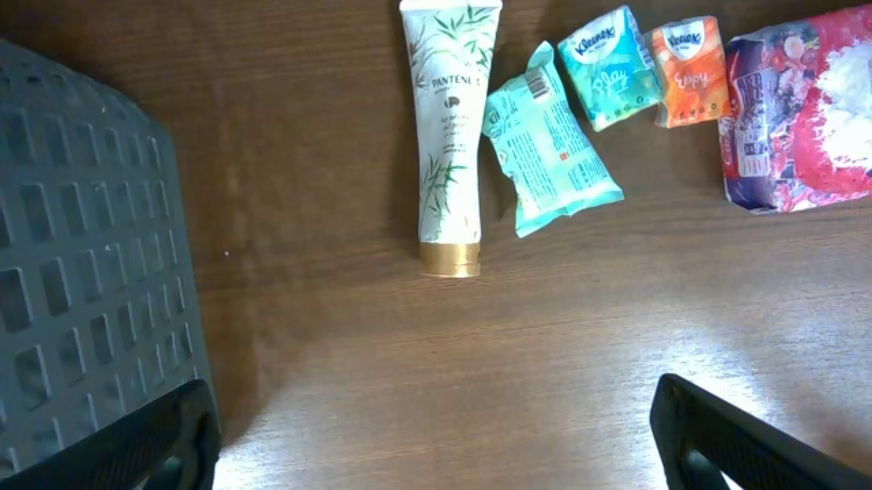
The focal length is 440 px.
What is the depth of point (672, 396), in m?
0.09
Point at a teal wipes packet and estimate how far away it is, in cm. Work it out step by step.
Location: (552, 165)
Opposite edges: (518, 76), (570, 215)
Apparent span = √((570 - 518)² + (215 - 76)²) = 148 px
Real span ≈ 11.2 cm
Distance from the camera = focal length × real span / apparent span = 440 × 11.2 / 148 = 33.3 cm
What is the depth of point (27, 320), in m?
0.19
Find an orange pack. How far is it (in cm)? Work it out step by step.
Location: (686, 41)
Opposite edges: (658, 74), (724, 68)
Apparent span = √((724 - 658)² + (74 - 68)²) = 66 px
Real span ≈ 4.9 cm
Distance from the camera = focal length × real span / apparent span = 440 × 4.9 / 66 = 32.7 cm
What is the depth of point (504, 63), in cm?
35.5
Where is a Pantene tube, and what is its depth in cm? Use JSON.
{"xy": [450, 26], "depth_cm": 32.8}
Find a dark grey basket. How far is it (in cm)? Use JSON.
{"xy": [101, 332], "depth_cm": 24.2}
